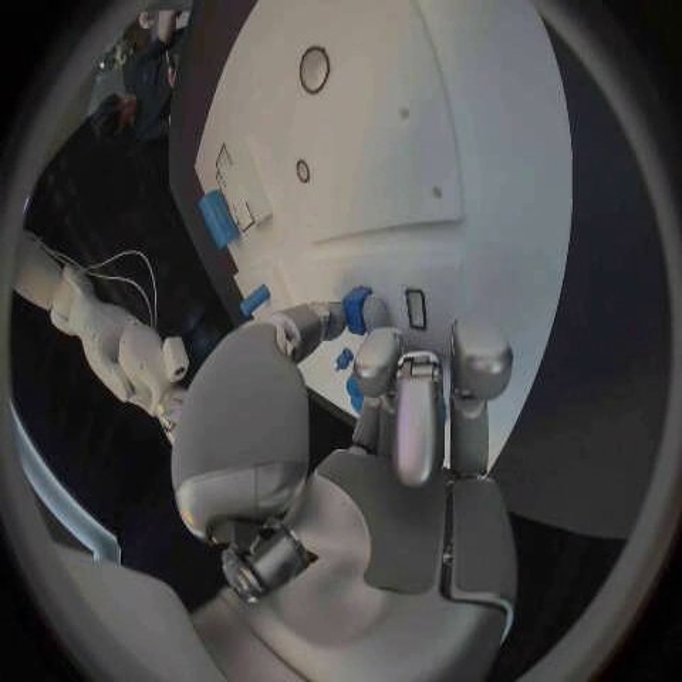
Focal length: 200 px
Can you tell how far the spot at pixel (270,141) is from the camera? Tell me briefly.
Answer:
Its depth is about 107mm.
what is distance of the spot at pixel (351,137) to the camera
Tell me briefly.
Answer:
It's 77mm away.
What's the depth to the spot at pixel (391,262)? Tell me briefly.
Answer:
About 110mm.
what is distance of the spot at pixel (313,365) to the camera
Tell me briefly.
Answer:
Approximately 304mm.
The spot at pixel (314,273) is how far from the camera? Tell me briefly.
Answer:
165mm, roughly.
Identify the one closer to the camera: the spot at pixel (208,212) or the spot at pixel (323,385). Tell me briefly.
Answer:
The spot at pixel (208,212) is closer.
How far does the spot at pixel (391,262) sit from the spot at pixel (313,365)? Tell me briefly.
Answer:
It comes to 220mm.
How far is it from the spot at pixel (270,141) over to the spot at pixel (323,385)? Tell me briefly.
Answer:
The distance is about 285mm.
